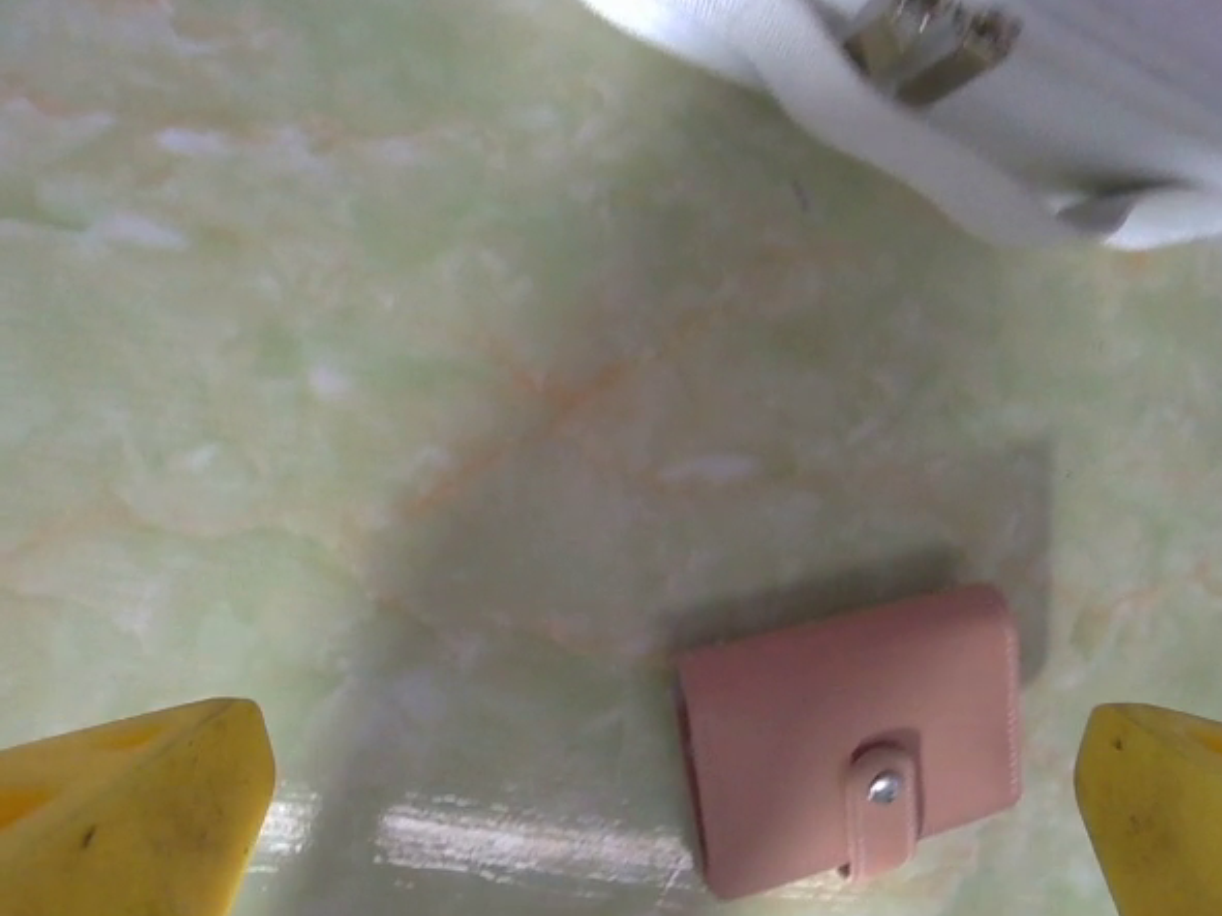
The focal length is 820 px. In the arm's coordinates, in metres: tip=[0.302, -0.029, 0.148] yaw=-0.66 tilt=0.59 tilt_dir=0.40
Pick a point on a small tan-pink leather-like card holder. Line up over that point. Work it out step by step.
Small tan-pink leather-like card holder: pixel (852, 737)
Going straight down, the gripper lands at: (522, 544)
Gap right in the picture ≈ 0.091 m
Gap up in the picture ≈ -0.056 m
Picture right, in the arm's axes = (cos(yaw), sin(yaw)) = (cos(-0.66), sin(-0.66)) = (0.790, -0.613)
Picture up, in the arm's axes = (-sin(yaw), cos(yaw)) = (0.613, 0.790)
Move = gap right * picture right + gap up * picture up = 0.091 * (0.790, -0.613) + (-0.056) * (0.613, 0.790) = (0.038, -0.100) m
Target = tip + move = (0.302, -0.029) + (0.038, -0.100) = (0.340, -0.129) m
Distance to move = sqrt(0.038^2 + (-0.100)^2) = 0.107 m
Already lined up (within 0.02 m)? 0.107 >= 0.02, so no
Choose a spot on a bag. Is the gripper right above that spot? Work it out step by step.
Bag: pixel (1119, 96)
Going straight down, the gripper lands at: (522, 544)
Gap right in the picture ≈ 0.125 m
Gap up in the picture ≈ 0.108 m
Picture right, in the arm's axes = (cos(yaw), sin(yaw)) = (cos(-0.66), sin(-0.66)) = (0.790, -0.613)
Picture up, in the arm's axes = (-sin(yaw), cos(yaw)) = (0.613, 0.790)
Move = gap right * picture right + gap up * picture up = 0.125 * (0.790, -0.613) + 0.108 * (0.613, 0.790) = (0.165, 0.009) m
Target = tip + move = (0.302, -0.029) + (0.165, 0.009) = (0.467, -0.020) m
Distance to move = sqrt(0.165^2 + 0.009^2) = 0.165 m
Lined up (within 0.02 m)? 0.165 >= 0.02, so no
